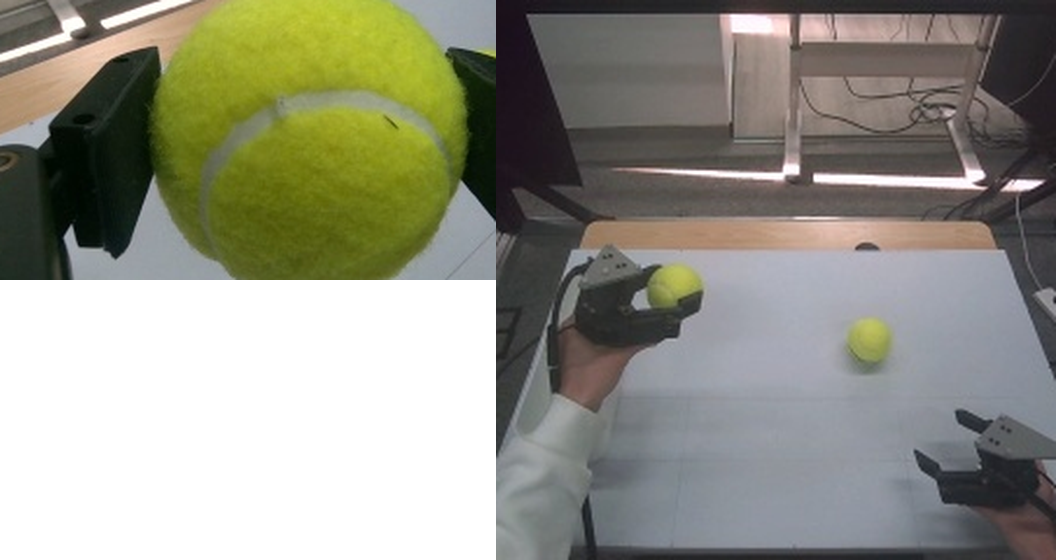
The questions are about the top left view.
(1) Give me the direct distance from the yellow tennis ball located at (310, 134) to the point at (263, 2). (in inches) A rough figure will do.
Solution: 1 inch
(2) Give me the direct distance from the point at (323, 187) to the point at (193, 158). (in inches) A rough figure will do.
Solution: 1 inch
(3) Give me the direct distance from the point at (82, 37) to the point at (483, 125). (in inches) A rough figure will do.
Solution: 62 inches
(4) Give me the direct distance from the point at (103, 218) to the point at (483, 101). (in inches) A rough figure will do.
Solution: 3 inches
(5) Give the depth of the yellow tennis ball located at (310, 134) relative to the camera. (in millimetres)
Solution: 72 millimetres
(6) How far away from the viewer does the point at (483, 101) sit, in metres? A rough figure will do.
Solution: 0.09 metres
